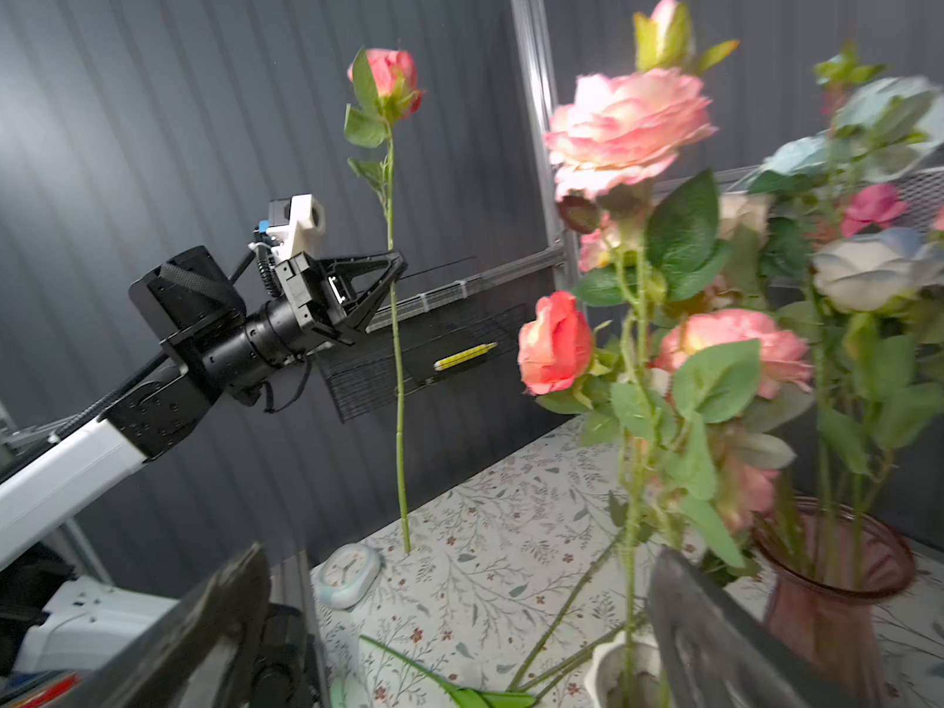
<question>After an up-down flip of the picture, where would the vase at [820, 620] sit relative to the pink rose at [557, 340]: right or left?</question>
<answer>Right</answer>
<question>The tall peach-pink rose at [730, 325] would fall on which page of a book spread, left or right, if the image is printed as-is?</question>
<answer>Right</answer>
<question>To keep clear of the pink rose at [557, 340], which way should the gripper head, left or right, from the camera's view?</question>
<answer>Left</answer>
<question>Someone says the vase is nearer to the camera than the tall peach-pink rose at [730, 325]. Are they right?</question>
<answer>No</answer>
